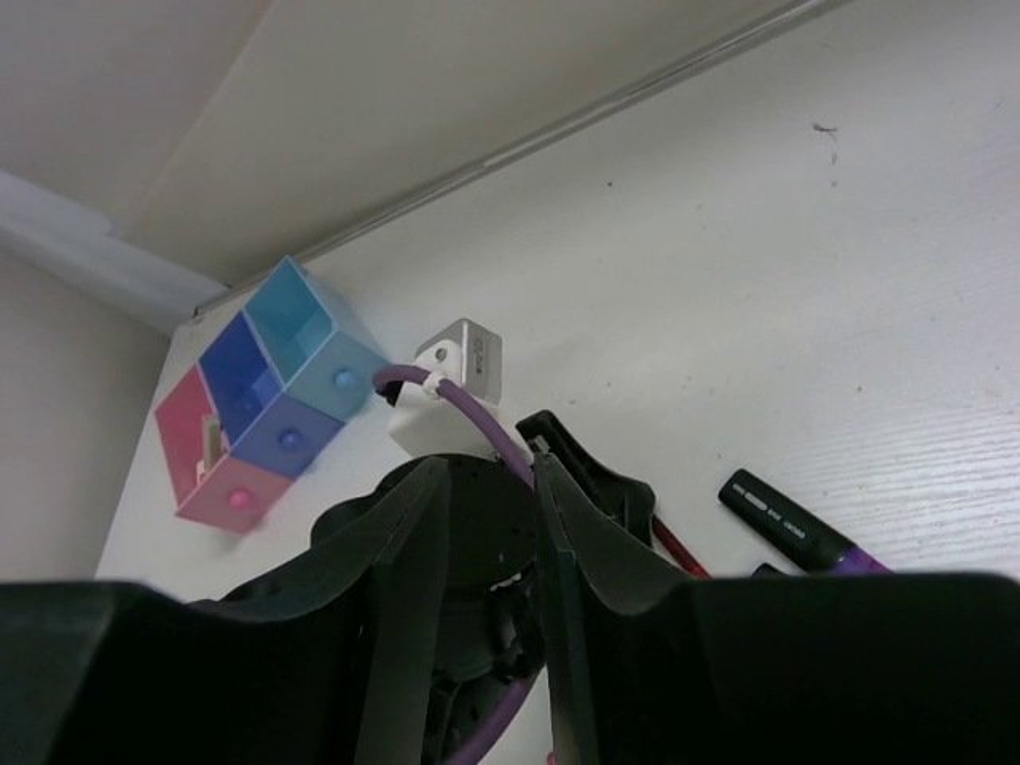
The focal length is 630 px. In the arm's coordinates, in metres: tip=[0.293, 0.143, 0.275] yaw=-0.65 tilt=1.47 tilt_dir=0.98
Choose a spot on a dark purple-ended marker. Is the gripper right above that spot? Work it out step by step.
Dark purple-ended marker: at (788, 526)
Going straight down, the gripper lands at: (768, 645)
Gap right in the picture: about 0.027 m
Gap up in the picture: about 0.054 m
Picture right, in the arm's axes = (cos(yaw), sin(yaw)) = (cos(-0.65), sin(-0.65)) = (0.796, -0.605)
Picture up, in the arm's axes = (-sin(yaw), cos(yaw)) = (0.605, 0.796)
Move = gap right * picture right + gap up * picture up = 0.027 * (0.796, -0.605) + 0.054 * (0.605, 0.796) = (0.054, 0.027) m
New position = tip + move = (0.293, 0.143) + (0.054, 0.027) = (0.347, 0.170) m
Length of the move = sqrt(0.054^2 + 0.027^2) = 0.060 m
Lined up (within 0.02 m)? 0.060 >= 0.02, so no
